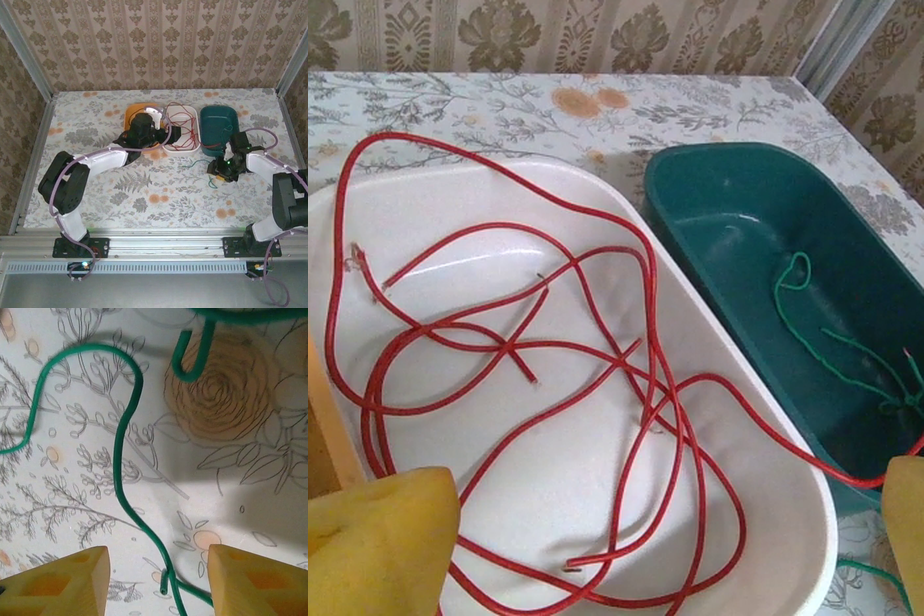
Measured from the fingertips, the white tray at (777, 482) is 15.8 cm away.
Measured along the approach axis, the fingertips are short of the teal tray at (722, 201) by 31.8 cm.
In the photo, the teal tray at (722, 201) is found to the right of the gripper.
